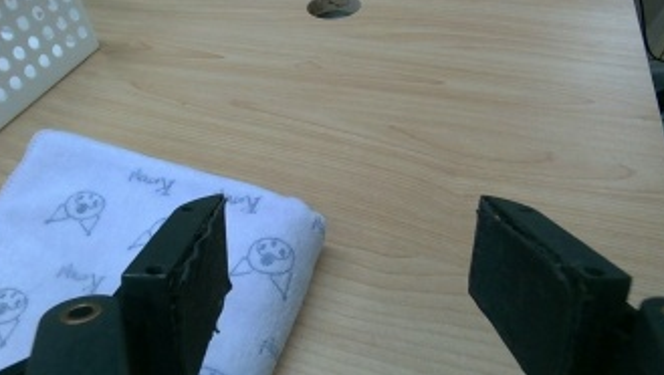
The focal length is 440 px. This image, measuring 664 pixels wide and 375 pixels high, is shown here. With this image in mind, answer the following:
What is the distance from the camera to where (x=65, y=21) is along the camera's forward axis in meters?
0.335

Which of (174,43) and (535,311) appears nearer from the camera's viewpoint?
(535,311)

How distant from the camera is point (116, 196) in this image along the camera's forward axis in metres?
0.220

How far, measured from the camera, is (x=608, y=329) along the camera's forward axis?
0.068 m

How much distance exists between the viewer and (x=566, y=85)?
0.310 m

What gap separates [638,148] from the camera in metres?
0.267

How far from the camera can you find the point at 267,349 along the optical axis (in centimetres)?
17.3

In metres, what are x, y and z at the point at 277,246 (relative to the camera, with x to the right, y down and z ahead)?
(-0.024, 0.026, 0.192)

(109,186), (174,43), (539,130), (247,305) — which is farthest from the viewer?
(174,43)

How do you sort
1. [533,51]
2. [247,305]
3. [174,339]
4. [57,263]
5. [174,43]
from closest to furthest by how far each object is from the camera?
1. [174,339]
2. [247,305]
3. [57,263]
4. [533,51]
5. [174,43]

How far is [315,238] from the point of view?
0.672 ft

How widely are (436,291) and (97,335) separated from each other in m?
0.174

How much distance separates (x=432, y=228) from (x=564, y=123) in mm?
122

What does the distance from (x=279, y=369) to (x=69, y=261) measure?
0.361 ft

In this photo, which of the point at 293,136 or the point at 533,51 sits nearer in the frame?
the point at 293,136

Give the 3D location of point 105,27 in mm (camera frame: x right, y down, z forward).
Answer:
(-213, -151, 404)

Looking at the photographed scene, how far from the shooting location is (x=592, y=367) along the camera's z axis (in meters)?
0.069

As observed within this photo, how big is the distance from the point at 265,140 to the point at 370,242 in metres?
0.105

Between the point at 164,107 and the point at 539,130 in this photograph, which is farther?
the point at 164,107

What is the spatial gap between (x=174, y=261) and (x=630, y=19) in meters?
0.424

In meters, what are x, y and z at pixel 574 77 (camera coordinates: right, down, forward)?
(0.169, -0.077, 0.316)

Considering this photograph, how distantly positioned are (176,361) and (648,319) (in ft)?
0.229

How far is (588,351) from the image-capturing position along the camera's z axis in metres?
0.069
